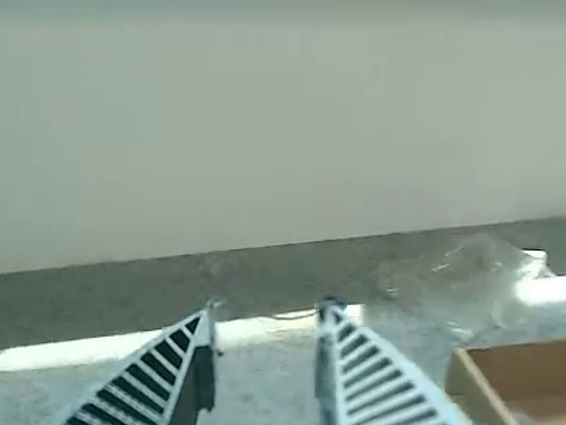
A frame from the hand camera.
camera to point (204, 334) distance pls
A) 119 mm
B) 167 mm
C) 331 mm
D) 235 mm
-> A
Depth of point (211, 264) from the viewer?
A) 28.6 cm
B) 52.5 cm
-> B
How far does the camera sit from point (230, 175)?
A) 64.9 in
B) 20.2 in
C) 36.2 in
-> B
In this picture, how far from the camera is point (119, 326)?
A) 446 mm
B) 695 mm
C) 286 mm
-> A
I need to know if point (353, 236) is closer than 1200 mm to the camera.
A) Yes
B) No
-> A
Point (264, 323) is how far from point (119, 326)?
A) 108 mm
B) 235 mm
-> A
